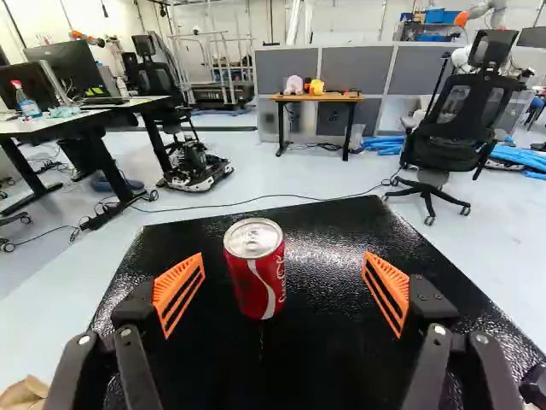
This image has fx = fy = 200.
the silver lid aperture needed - 2 in.
